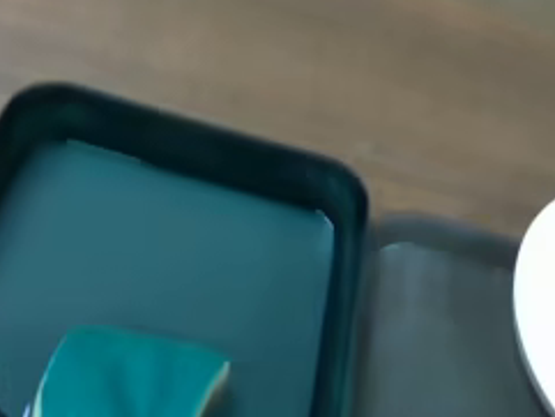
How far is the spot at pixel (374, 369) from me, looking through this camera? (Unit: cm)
37.6 cm
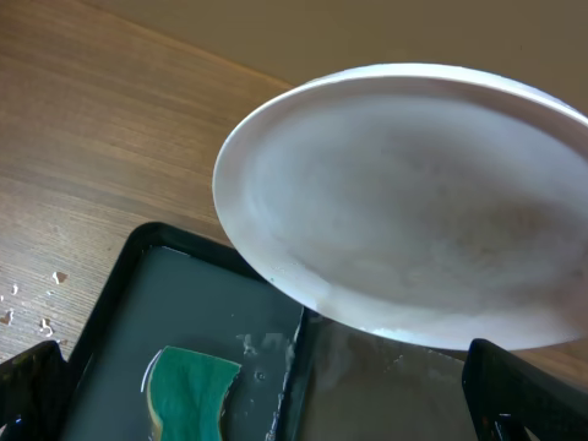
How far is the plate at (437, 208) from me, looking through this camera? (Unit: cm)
19.5 cm
